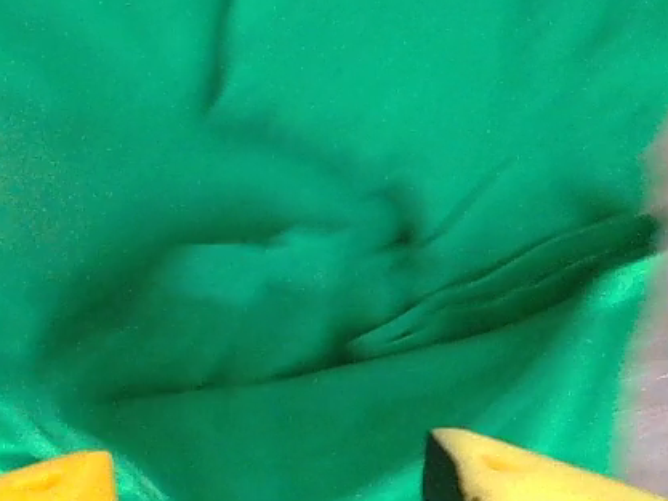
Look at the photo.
the green cloth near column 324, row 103 fingertip range: 12.3 cm
